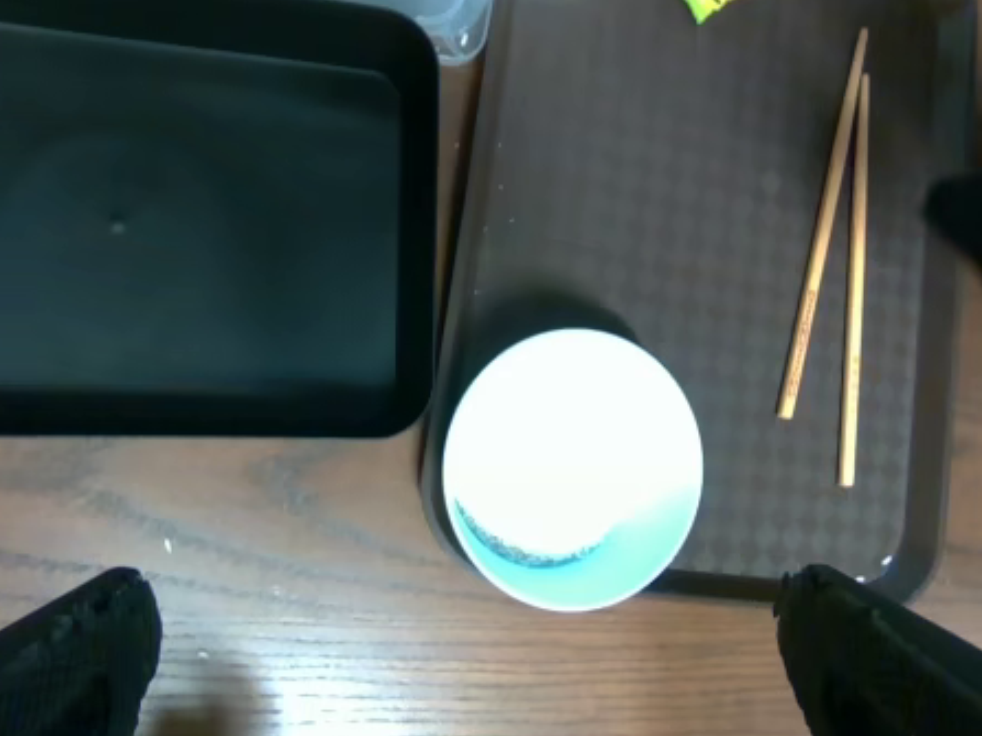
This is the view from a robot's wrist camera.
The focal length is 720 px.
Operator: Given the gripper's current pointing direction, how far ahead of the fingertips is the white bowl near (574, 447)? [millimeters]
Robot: 217 mm more.
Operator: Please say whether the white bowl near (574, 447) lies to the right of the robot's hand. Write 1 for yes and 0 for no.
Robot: 1
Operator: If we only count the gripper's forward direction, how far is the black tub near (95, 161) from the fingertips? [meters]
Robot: That'd be 0.242 m.
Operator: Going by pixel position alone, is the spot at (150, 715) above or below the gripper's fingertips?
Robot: In the photo, the spot at (150, 715) is below the gripper's fingertips.
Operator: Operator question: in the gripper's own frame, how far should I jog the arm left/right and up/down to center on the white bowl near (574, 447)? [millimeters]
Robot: The alignment correction needed for the white bowl near (574, 447) in gripper coordinates is 53 mm to the right and 119 mm down.
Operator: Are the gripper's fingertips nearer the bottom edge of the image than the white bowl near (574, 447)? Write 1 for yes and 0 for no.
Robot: 1.
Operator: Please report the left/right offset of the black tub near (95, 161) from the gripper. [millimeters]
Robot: For the black tub near (95, 161): 160 mm to the left.
